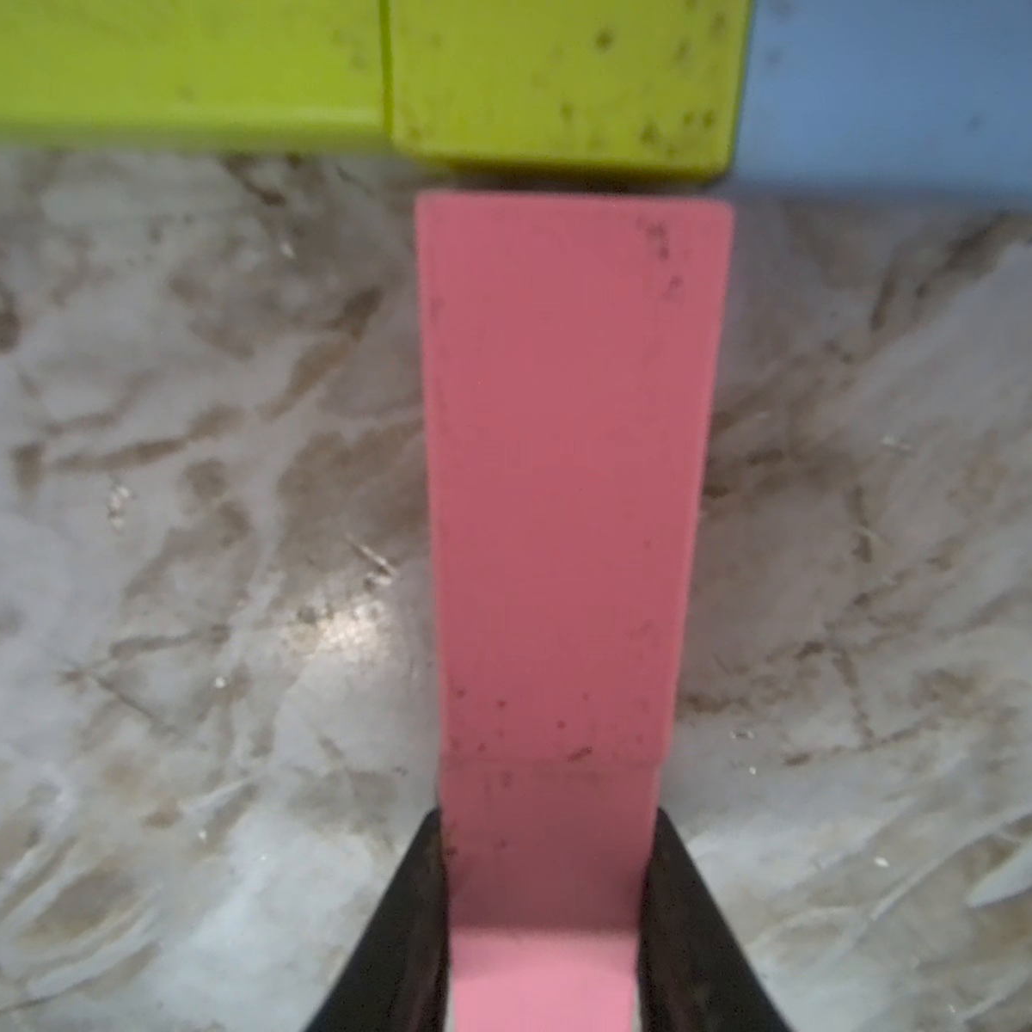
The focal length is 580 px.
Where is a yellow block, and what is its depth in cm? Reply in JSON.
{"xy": [586, 83], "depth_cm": 4.8}
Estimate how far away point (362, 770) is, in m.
0.093
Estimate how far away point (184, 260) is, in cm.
6.6
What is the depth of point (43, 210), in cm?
6.5
